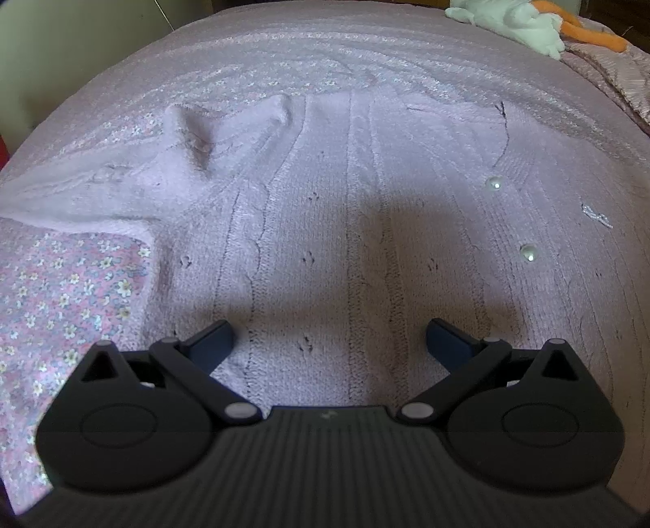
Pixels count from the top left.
Checking: how far is the spot at (576, 228) from my camera right now?
[A] 7.3 inches
[B] 4.7 inches

A

I need to know which is nearer the camera, the spot at (157, 316) or the spot at (166, 160).
[A] the spot at (157, 316)
[B] the spot at (166, 160)

A

Find the real distance, not the image one, between the spot at (166, 160) and the spot at (336, 323).
[A] 3.9 inches
[B] 1.2 inches
[C] 7.2 inches
[D] 2.1 inches

C

Depth estimate for the spot at (300, 53), please.
[A] 15.8 inches
[B] 53.1 inches
[C] 29.0 inches
[D] 97.4 inches

A

The spot at (281, 204) further away than the spot at (336, 323)?
[A] Yes
[B] No

A

